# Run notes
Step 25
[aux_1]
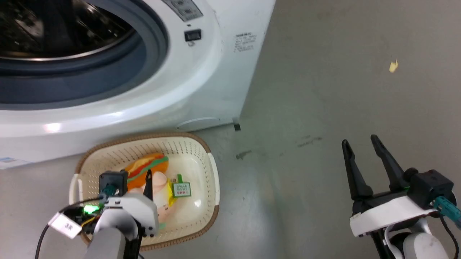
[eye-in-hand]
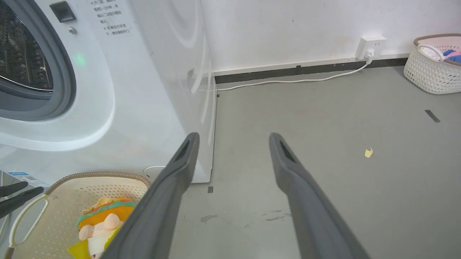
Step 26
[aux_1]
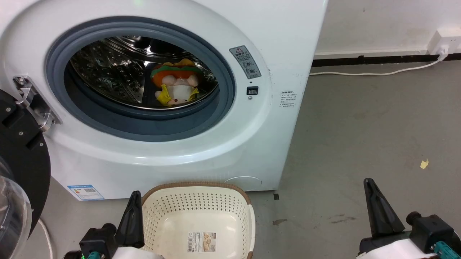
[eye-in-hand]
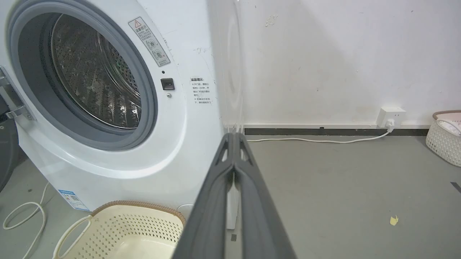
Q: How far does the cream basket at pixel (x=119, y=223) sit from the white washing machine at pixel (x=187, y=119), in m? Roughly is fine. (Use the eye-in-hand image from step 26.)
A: 0.45m
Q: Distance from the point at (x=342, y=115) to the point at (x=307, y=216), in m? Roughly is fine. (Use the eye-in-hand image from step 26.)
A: I get 0.53m.
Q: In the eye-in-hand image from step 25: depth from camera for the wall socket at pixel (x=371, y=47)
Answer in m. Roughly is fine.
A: 0.73m from the camera.
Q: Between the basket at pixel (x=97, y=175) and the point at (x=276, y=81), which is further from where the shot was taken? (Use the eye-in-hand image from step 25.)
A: That's the point at (x=276, y=81).
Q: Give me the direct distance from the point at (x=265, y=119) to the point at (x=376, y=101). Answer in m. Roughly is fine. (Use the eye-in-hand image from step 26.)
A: It's about 0.52m.
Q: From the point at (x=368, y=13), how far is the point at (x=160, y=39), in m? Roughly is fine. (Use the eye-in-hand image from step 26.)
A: It's about 0.78m.
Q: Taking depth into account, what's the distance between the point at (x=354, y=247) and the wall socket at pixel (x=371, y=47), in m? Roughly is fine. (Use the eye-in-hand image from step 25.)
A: roughly 0.96m
